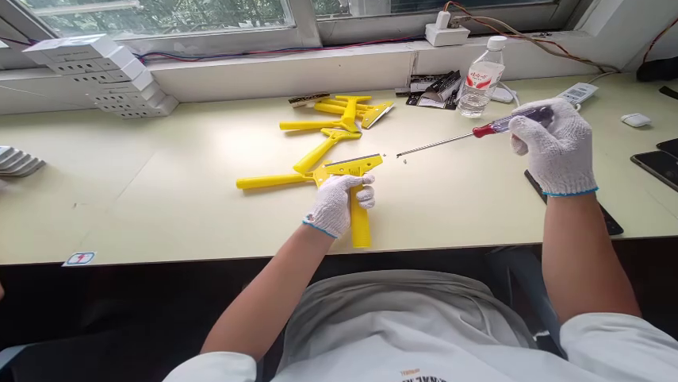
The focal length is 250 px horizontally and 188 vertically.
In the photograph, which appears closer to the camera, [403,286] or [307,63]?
[403,286]

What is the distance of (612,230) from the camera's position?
37.0 cm

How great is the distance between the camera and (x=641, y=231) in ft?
1.223

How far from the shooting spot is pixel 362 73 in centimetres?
63.0

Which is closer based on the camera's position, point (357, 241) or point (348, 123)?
point (357, 241)

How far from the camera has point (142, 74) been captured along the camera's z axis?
641mm

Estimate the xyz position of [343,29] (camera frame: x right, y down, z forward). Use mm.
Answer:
(11, -578, 603)

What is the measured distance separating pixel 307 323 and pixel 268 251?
186 mm

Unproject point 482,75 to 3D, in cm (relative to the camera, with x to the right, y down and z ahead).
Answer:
(29.6, -31.4, 45.3)

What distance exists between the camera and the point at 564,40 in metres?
0.521

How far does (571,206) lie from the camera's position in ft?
0.912

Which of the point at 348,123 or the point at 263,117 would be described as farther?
the point at 263,117

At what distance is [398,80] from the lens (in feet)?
2.153

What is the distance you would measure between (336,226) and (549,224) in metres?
0.286

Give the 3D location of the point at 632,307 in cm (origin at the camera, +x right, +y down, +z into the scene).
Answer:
(34.7, 18.0, 29.8)

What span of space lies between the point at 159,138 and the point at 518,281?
935mm

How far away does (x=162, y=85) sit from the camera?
2.389 ft

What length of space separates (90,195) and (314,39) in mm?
694

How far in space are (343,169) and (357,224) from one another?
0.119 m

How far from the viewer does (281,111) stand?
69.5 cm

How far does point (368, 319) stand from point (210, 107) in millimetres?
793
